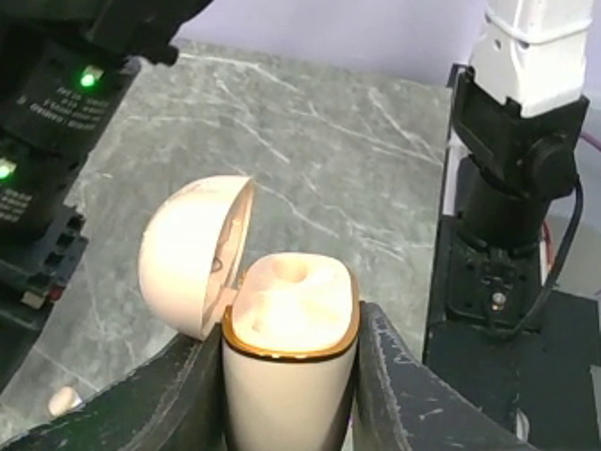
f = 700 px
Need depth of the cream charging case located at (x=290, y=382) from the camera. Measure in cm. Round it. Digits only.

11

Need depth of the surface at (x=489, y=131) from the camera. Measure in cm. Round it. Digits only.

47

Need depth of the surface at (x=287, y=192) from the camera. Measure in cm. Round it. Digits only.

60

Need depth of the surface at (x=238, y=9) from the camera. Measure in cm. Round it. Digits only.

80

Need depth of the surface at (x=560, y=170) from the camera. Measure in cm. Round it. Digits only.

46

